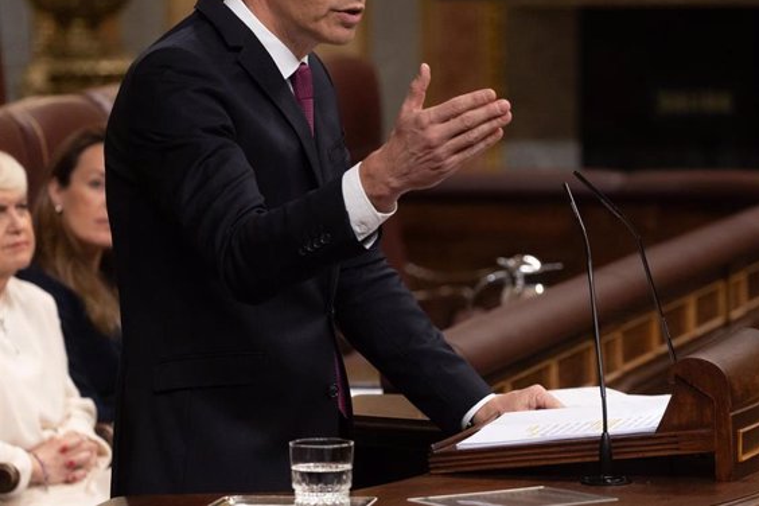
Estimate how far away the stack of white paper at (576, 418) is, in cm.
500.4
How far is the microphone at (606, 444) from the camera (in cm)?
473.8
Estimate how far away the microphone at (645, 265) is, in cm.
502.3
